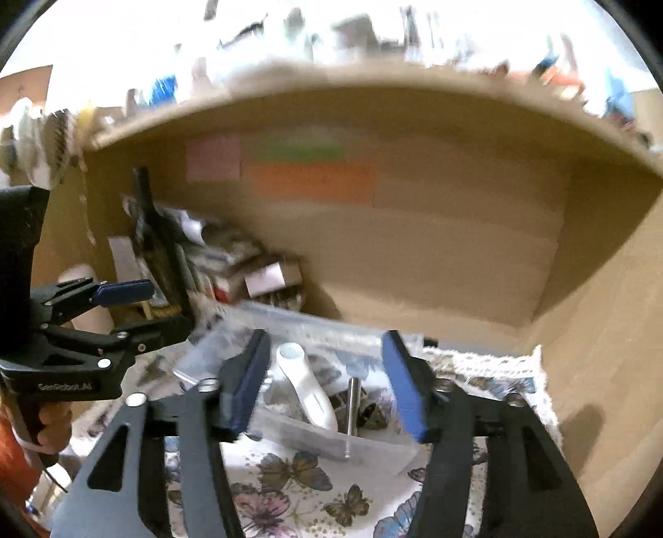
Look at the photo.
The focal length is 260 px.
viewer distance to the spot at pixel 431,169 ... 31.6 centimeters
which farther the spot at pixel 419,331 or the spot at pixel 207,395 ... the spot at pixel 419,331
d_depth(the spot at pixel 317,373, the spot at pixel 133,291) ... 16.3 centimeters
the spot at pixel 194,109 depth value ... 17.5 centimeters
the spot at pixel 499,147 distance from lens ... 26.3 centimeters
